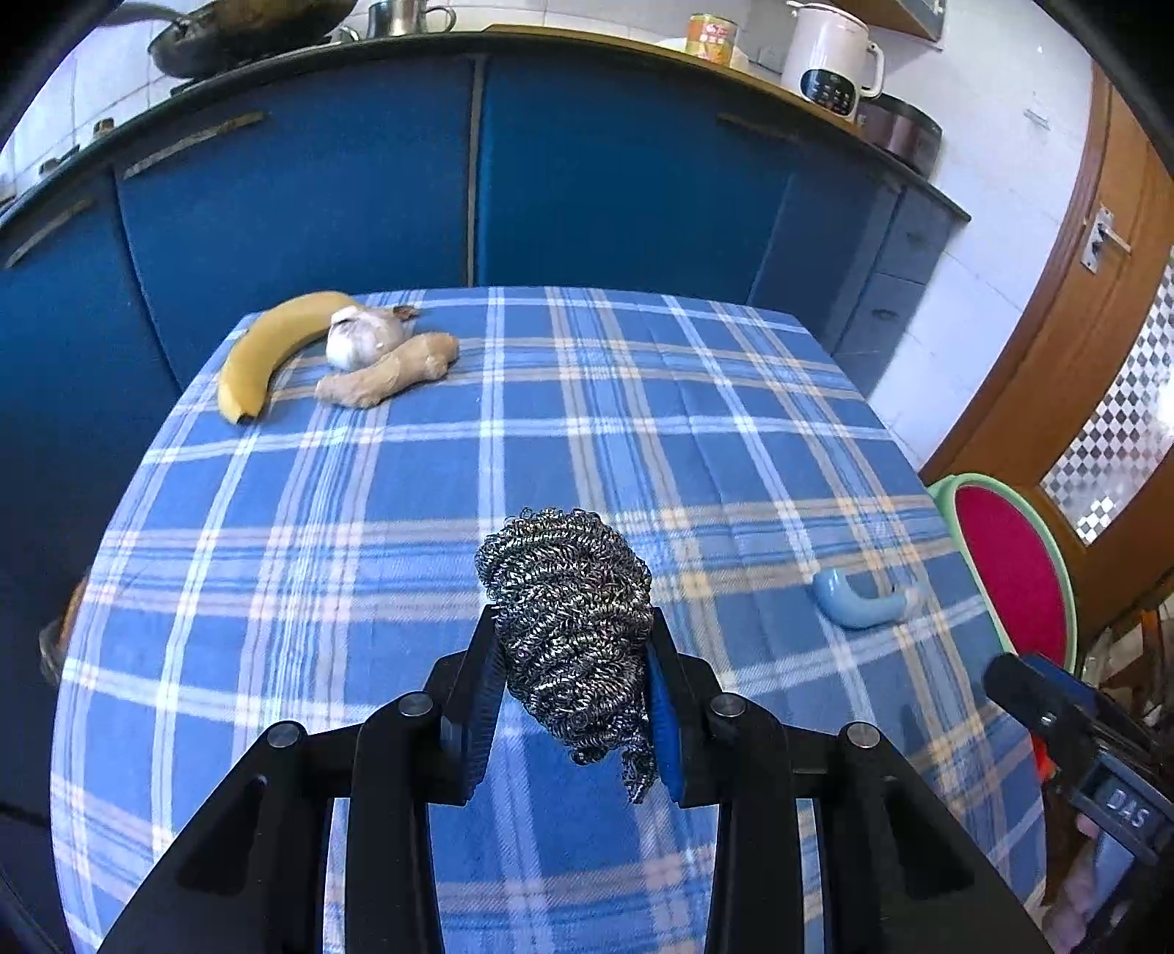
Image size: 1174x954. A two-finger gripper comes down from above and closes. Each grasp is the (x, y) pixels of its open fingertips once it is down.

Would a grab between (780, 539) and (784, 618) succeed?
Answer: No

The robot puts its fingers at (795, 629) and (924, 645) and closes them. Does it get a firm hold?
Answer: No

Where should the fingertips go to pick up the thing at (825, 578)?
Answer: [[795, 579], [921, 612]]

